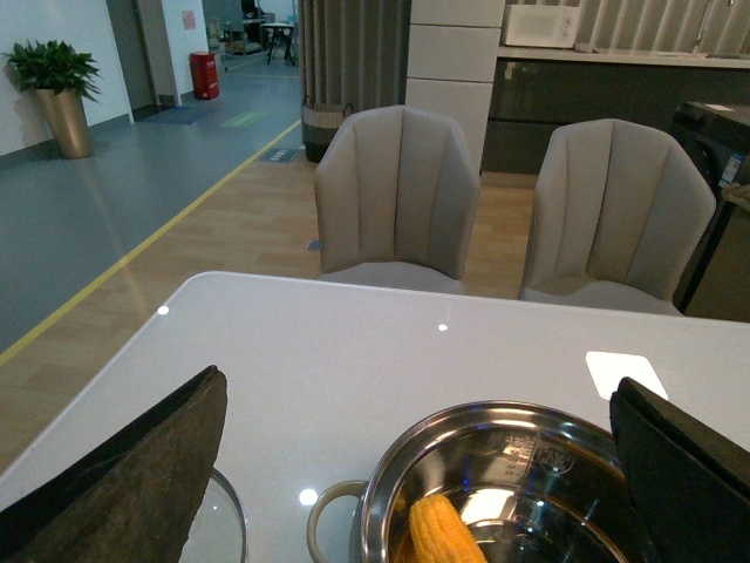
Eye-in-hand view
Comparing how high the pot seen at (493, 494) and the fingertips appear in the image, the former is lower.
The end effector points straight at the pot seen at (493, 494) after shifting 94 mm to the right and 280 mm down.
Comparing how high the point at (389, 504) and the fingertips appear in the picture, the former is lower.
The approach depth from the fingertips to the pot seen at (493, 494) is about 176 mm.
